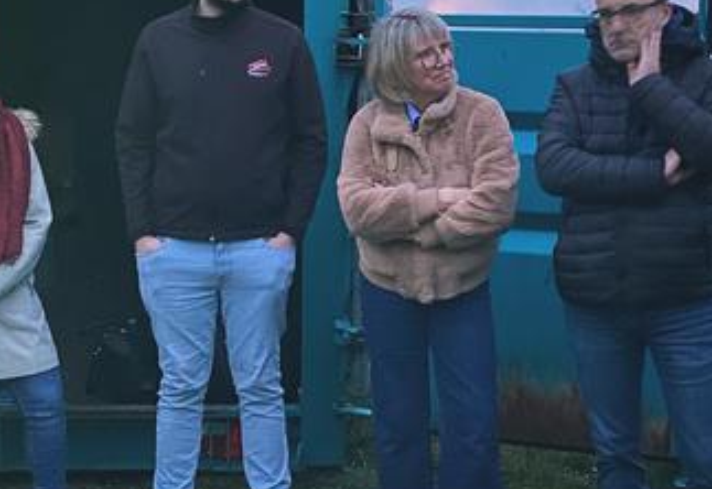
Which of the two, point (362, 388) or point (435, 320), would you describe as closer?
point (435, 320)

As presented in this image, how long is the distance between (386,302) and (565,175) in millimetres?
647

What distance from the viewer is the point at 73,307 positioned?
6.07 m

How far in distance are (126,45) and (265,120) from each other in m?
2.88

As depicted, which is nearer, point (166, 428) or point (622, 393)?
point (622, 393)

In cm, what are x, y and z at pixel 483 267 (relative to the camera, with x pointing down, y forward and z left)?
(6, 305, -37)

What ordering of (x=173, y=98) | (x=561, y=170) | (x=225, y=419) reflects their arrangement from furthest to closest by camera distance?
(x=225, y=419), (x=173, y=98), (x=561, y=170)

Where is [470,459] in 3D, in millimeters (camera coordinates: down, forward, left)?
(612, 3083, -331)

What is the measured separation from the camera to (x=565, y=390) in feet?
14.6

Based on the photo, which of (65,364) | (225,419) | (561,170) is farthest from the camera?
(65,364)

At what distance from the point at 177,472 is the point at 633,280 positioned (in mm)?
1687

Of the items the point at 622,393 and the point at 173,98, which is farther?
the point at 173,98

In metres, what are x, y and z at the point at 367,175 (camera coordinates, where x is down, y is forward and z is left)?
(-0.20, 3.08, -0.03)

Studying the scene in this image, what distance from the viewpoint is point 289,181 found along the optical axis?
3.53m

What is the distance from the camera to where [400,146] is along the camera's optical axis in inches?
120

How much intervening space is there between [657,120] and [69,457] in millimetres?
2709

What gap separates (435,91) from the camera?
9.87 feet

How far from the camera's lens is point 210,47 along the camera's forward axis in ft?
11.3

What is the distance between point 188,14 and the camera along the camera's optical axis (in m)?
3.48

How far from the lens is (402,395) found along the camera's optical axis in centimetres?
314

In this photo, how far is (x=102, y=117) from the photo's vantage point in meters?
6.12

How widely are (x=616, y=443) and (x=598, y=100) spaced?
933mm

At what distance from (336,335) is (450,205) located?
4.25 feet
